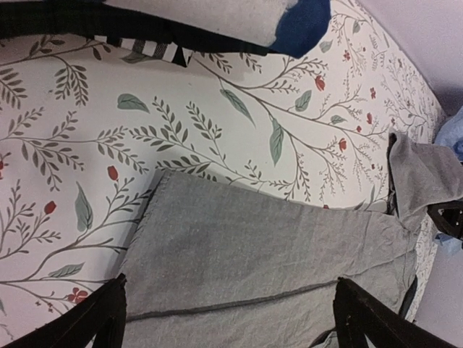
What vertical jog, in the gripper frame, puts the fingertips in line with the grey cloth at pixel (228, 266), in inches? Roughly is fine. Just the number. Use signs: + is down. 3
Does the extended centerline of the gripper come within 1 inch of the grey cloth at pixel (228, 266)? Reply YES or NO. NO
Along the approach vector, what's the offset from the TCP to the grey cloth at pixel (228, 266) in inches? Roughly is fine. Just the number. 3
